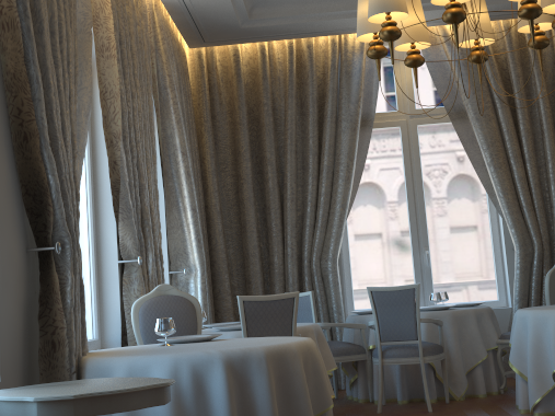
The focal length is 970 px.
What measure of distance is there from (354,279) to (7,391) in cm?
1394

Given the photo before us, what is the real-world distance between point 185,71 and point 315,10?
5.30ft

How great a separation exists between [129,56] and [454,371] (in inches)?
168

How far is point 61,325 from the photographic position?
525 cm

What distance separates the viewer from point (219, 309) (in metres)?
11.1

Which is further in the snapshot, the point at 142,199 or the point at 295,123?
the point at 295,123

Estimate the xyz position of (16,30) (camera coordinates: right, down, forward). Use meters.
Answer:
(-1.38, -0.94, 5.04)

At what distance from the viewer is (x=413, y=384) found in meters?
9.48

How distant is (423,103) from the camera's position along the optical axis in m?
18.1

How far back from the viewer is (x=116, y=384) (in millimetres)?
4231

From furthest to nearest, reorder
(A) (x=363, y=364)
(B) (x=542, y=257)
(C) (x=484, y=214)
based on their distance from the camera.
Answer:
1. (C) (x=484, y=214)
2. (B) (x=542, y=257)
3. (A) (x=363, y=364)

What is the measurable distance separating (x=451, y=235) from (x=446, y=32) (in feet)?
23.5

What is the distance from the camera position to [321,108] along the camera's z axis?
1149 cm

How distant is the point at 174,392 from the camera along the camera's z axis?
16.5ft

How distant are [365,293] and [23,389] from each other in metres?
13.9

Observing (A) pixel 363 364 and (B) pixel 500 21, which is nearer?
(A) pixel 363 364

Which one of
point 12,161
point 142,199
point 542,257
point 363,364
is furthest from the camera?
point 542,257

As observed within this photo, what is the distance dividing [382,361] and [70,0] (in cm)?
441

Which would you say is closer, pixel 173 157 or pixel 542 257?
pixel 173 157

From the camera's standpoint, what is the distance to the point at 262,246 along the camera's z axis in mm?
11404

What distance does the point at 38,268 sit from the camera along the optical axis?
5.59 metres

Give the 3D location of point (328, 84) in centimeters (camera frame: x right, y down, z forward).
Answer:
(60, -144, 1131)

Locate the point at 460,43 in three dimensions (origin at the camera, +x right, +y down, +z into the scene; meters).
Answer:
(1.30, -1.17, 6.91)
